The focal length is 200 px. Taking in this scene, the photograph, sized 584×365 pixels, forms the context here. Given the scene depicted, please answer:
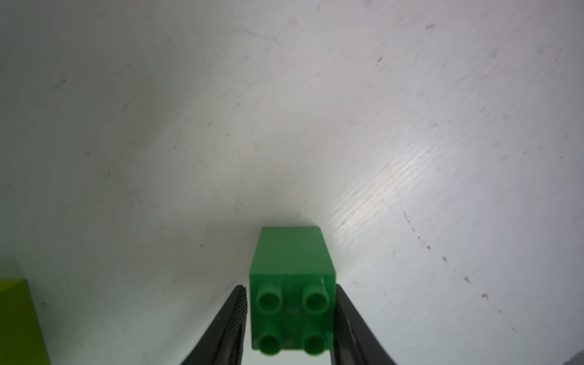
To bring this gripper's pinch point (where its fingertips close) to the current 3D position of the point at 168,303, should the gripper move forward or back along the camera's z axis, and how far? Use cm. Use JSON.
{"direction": "forward", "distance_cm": 2.4}

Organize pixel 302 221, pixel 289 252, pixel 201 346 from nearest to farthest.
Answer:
pixel 201 346
pixel 289 252
pixel 302 221

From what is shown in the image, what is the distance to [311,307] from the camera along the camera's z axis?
2.91 inches

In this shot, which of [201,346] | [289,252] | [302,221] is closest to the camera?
[201,346]

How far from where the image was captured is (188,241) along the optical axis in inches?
4.40

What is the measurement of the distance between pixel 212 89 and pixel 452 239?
0.14 metres

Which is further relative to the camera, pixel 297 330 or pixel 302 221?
pixel 302 221

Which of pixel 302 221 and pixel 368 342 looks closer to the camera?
pixel 368 342

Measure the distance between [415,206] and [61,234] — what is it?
0.19m

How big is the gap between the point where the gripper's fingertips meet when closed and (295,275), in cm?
2.6

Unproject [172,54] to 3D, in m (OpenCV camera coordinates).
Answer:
(-0.053, -0.054, 0.094)

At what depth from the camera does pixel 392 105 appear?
0.10 metres

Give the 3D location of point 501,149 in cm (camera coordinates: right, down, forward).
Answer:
(10.5, -1.4, 10.1)

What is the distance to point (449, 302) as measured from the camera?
4.60 inches

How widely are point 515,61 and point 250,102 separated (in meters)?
0.12

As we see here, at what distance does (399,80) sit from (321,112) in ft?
0.12

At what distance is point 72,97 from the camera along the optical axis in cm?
9.7

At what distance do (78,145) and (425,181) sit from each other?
175 millimetres

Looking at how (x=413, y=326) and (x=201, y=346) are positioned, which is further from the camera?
(x=413, y=326)

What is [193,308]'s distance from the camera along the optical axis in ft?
0.39

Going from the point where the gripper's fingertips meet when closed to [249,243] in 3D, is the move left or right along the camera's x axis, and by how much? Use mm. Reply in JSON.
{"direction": "left", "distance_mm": 22}

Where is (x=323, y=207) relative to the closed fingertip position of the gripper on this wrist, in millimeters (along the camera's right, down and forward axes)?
(18, -37, 12)

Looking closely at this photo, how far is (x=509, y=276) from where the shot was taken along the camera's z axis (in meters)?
0.11

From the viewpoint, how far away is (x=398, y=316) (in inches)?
4.69

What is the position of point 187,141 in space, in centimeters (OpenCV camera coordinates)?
(-5.0, -1.8, 10.1)

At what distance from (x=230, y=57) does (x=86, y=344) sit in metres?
0.18

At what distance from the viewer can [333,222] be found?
109 mm
